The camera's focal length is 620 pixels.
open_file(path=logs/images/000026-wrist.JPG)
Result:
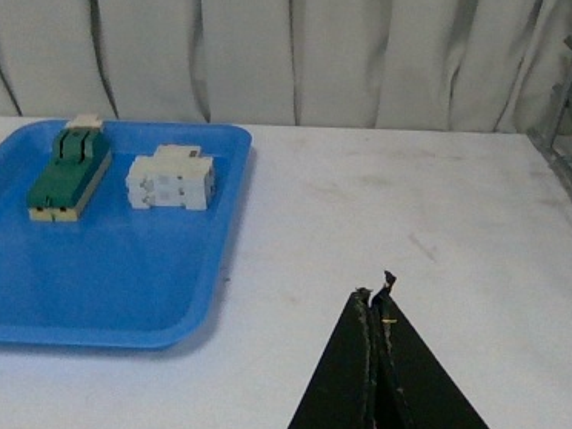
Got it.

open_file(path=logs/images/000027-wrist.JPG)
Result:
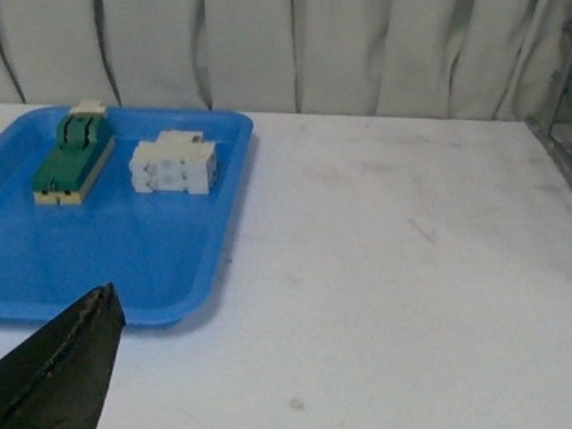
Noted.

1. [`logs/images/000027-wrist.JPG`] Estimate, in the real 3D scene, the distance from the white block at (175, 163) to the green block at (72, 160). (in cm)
Approximately 10.6cm.
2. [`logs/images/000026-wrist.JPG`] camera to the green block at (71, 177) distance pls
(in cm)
59.2cm or so.
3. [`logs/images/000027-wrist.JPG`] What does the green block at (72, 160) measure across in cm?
Around 5.5cm, I'd say.
